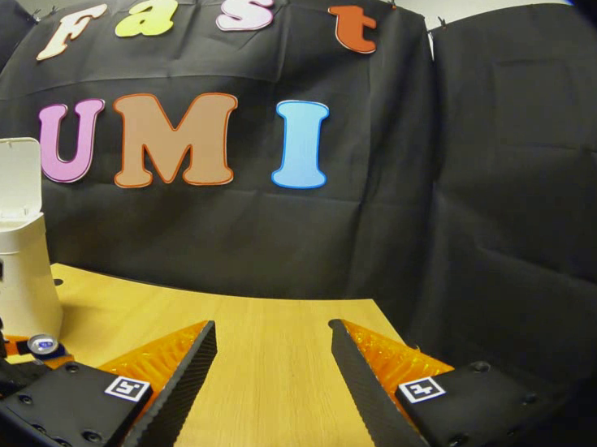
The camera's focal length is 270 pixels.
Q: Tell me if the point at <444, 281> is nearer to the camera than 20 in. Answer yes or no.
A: no
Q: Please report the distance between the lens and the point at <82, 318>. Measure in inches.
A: About 15.9 in.
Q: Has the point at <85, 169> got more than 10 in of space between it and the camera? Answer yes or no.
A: yes
